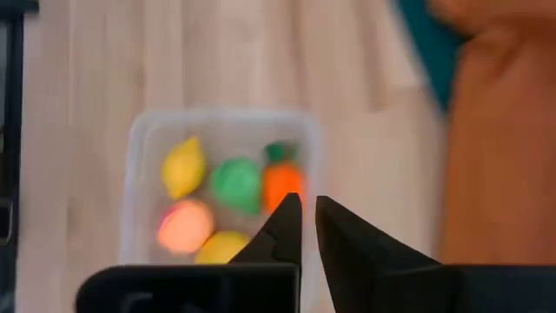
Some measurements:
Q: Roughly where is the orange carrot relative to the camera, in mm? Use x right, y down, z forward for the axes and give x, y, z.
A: 4, 24, 264
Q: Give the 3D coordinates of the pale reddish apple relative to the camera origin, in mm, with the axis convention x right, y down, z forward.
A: -82, 58, 255
